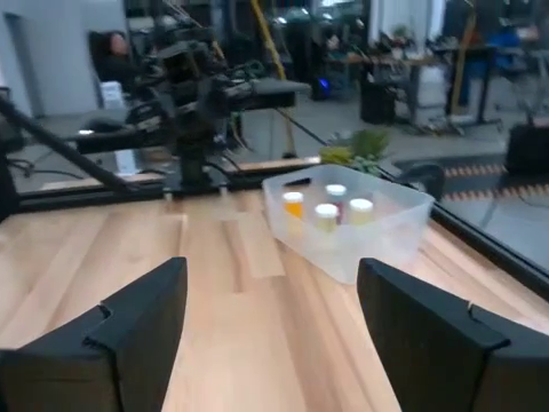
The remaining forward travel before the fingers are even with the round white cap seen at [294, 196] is 15.5 in.
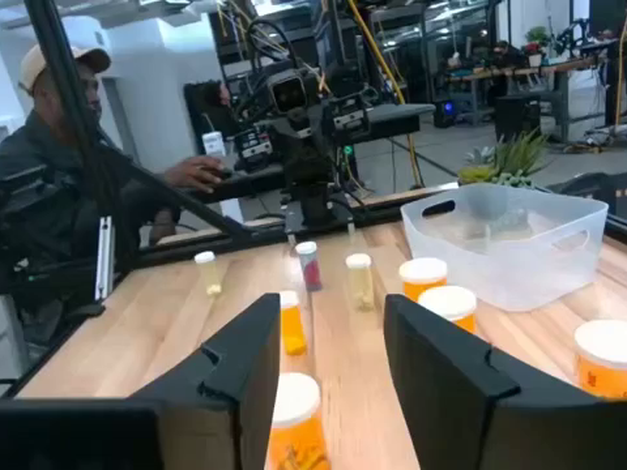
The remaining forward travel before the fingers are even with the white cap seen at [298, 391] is 4.9 in.
